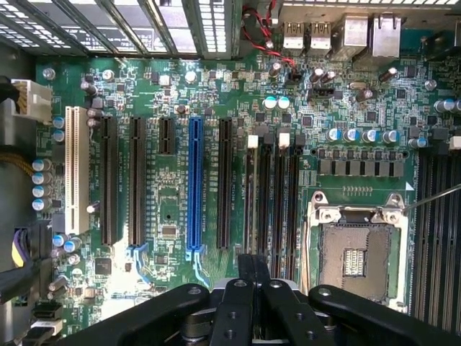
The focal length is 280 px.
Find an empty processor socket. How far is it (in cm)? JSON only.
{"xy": [356, 253], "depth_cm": 20.4}
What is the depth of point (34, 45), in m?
0.18
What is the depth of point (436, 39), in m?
0.19
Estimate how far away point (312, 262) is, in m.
0.20
